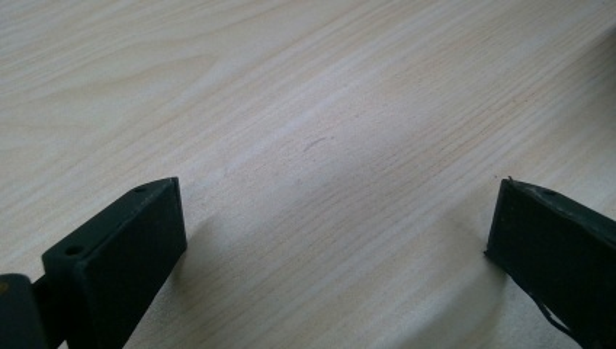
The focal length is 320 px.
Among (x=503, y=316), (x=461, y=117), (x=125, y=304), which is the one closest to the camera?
(x=125, y=304)

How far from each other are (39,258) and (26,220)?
0.049 ft

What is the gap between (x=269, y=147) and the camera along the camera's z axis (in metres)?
0.11

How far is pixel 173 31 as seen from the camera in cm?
13.9

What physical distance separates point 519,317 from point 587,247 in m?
0.04

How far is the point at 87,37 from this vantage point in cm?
13.8

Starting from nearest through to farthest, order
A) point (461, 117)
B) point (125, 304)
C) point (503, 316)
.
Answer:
point (125, 304) < point (503, 316) < point (461, 117)

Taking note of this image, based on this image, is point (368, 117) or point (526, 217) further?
point (368, 117)

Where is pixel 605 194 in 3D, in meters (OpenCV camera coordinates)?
(0.100, 0.007, 0.104)

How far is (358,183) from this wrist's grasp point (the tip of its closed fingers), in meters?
0.01

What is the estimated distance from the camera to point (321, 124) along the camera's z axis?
117 mm

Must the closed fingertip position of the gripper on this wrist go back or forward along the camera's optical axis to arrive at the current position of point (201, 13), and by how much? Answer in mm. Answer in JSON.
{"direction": "forward", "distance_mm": 31}

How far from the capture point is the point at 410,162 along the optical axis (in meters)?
0.11

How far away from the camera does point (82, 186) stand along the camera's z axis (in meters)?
0.11

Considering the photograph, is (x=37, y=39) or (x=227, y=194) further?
(x=37, y=39)

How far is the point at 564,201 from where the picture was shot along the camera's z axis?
6.9 cm

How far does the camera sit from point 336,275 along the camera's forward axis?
94 mm

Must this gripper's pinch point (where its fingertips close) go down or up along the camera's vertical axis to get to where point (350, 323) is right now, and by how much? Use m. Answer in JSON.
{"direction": "down", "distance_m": 0.036}

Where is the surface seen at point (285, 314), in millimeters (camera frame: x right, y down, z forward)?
(-6, 40, 89)

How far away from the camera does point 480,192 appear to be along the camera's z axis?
10.5cm

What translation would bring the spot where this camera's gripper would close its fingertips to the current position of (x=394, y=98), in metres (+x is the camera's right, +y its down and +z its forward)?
(0.023, -0.036, 0.009)

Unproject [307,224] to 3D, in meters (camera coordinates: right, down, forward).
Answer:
(0.000, 0.016, 0.101)

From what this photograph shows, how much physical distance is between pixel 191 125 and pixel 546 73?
143 millimetres

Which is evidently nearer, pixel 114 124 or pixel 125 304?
pixel 125 304

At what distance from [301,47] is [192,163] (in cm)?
6.8

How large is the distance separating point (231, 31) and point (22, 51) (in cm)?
9.0

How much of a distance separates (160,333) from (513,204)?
100mm
